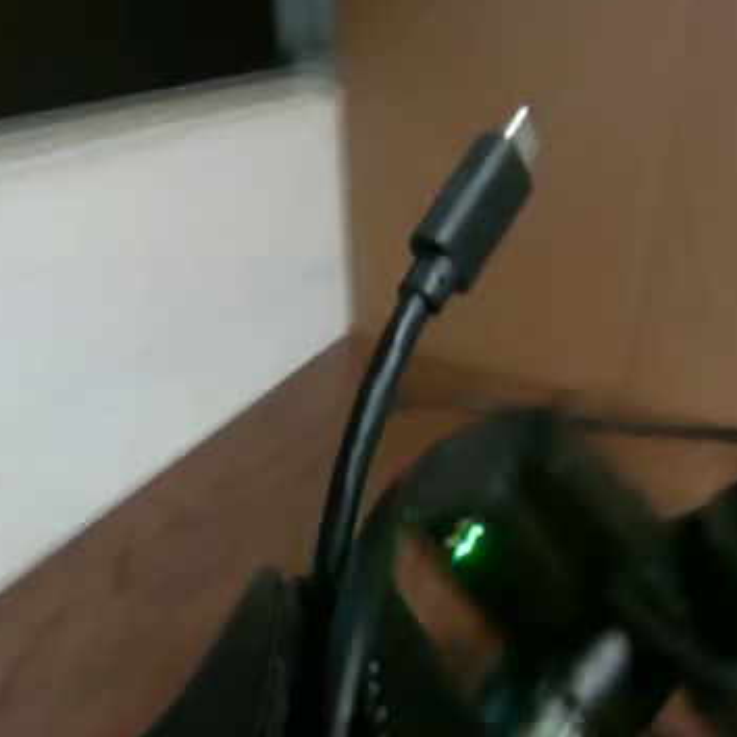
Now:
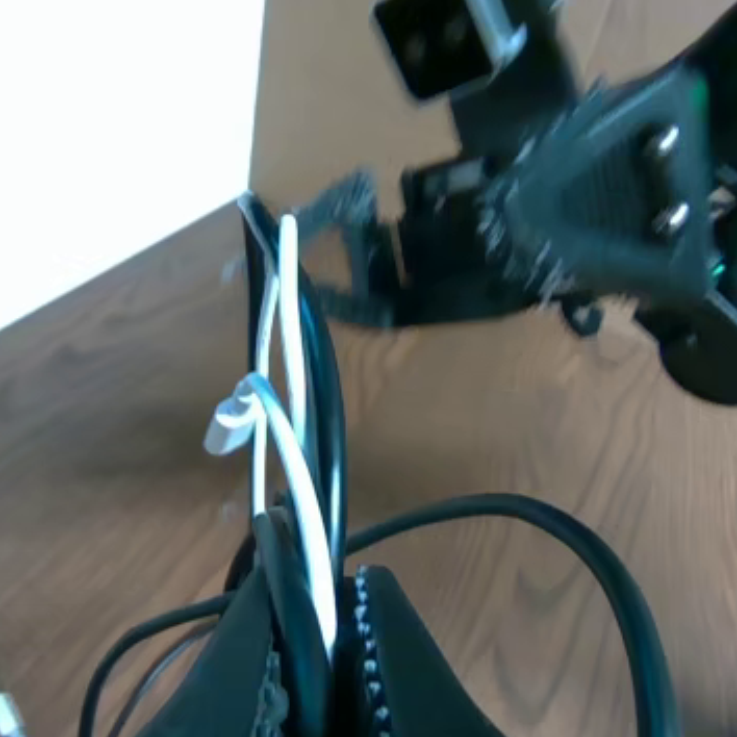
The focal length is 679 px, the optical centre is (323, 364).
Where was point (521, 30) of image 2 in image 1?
moved
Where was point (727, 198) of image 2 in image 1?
moved
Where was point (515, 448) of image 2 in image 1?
hidden
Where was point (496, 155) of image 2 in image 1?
moved
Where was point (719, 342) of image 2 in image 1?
moved
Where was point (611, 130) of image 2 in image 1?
moved
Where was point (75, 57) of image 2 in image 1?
[169, 251]
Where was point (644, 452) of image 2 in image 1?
out of view
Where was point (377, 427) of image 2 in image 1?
hidden
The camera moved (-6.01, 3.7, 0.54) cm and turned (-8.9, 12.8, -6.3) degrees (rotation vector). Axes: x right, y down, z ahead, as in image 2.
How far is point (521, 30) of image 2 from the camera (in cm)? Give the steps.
Match in image 1: it moved, so can't triangulate
Depth ≈ 22.6 cm
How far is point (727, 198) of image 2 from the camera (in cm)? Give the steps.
Match in image 1: it moved, so can't triangulate
Depth ≈ 24.8 cm
